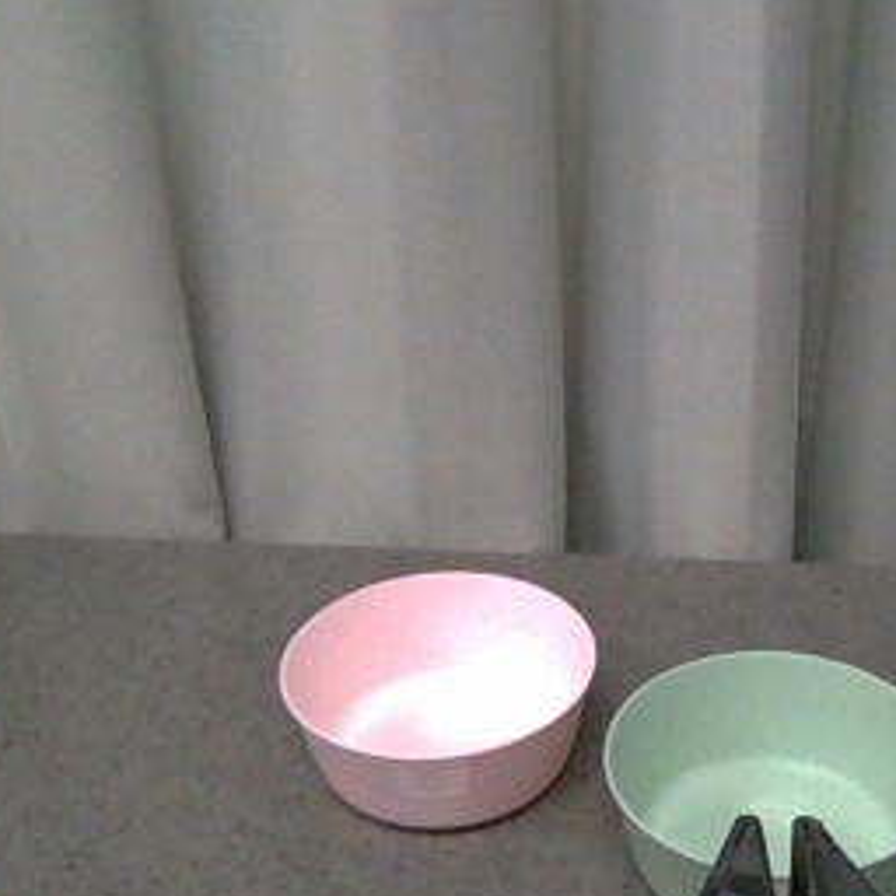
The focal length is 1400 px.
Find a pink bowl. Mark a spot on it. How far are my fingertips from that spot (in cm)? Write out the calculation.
Where the fingertips would meet: at (734, 855), depth ≈ 10.0 cm
Pink bowl: at (432, 684), depth ≈ 58.9 cm
Ahead = object depth - fingertip depth = 58.9 - 10.0 = 48.9 cm
Right of the fingertips ≈ -8.9 cm
Down from the fingertips ≈ 3.8 cm
Distance = √(ahead² + right² + down²) = √(48.9² + (-8.9)² + 3.8²) = 49.8 cm
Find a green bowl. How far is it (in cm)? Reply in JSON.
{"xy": [782, 736], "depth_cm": 53.7}
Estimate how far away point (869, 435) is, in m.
0.70
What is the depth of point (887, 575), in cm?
68.1
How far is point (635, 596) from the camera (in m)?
0.66
